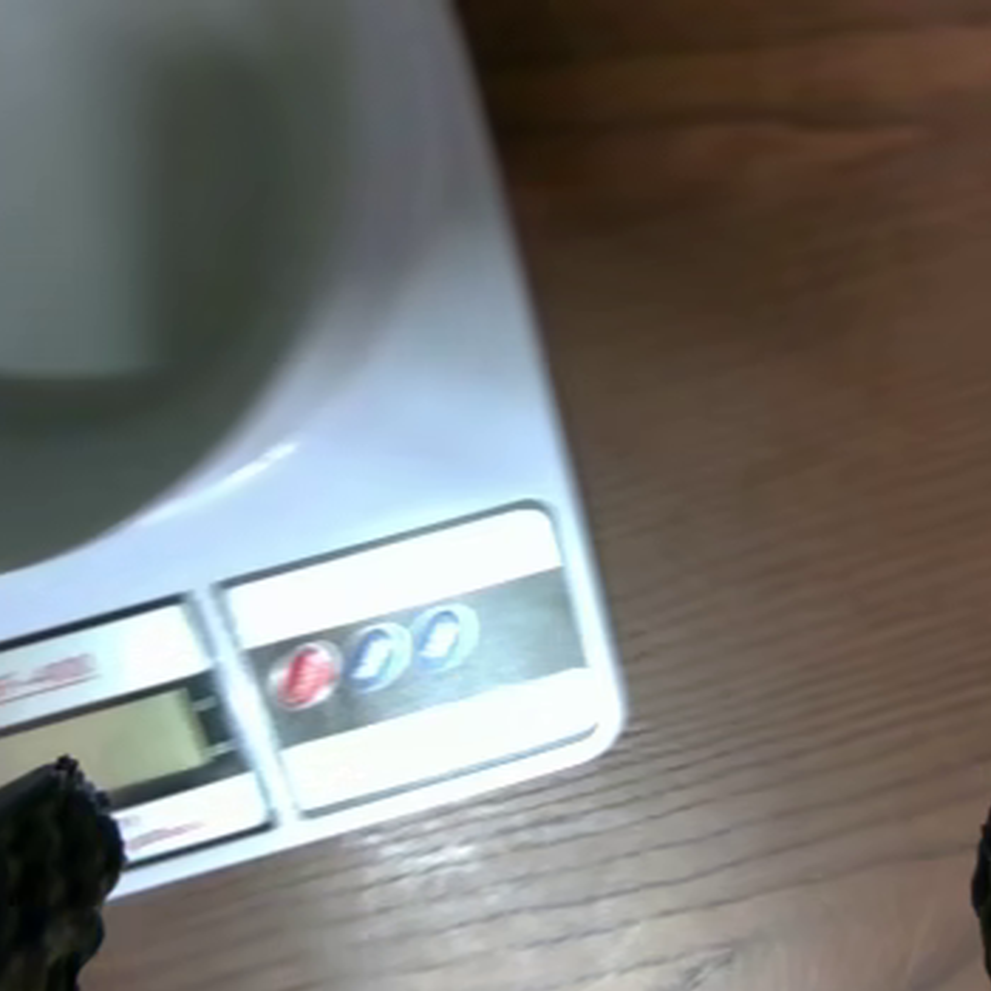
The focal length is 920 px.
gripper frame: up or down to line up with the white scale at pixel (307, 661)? down
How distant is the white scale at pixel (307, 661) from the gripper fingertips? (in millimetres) 105
